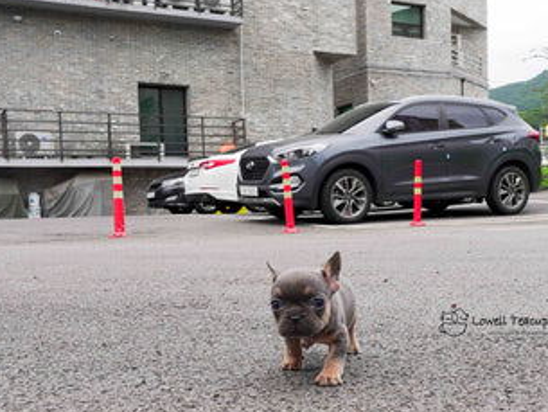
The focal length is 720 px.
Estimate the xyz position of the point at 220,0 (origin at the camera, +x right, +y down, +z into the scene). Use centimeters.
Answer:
(-159, -614, 2232)

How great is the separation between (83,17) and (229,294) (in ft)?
60.7

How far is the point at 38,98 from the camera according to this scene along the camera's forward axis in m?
20.5

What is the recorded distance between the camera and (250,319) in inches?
136

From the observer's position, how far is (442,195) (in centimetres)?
1153

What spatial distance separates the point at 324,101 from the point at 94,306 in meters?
21.4

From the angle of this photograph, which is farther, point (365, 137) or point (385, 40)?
point (385, 40)

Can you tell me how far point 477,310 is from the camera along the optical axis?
3.57 metres

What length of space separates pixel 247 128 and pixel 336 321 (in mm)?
21215

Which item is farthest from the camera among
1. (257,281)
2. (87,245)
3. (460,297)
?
(87,245)

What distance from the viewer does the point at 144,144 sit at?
20713 mm

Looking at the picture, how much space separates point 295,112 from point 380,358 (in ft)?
71.5

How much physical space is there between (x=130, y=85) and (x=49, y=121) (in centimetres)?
263

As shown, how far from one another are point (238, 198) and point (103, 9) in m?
11.0

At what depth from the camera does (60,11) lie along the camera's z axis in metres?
20.8

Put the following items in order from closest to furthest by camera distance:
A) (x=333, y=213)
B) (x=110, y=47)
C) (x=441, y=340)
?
(x=441, y=340)
(x=333, y=213)
(x=110, y=47)

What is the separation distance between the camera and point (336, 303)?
7.43 ft

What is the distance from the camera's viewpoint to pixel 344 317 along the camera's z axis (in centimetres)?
236

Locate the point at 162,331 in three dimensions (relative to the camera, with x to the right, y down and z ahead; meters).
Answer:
(-0.49, 0.56, 3.21)

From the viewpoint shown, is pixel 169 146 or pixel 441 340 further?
pixel 169 146

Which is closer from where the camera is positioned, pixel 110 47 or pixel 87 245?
pixel 87 245

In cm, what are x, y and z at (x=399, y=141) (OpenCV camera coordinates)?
(195, -99, 1113)

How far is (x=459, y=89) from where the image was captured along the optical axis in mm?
31591
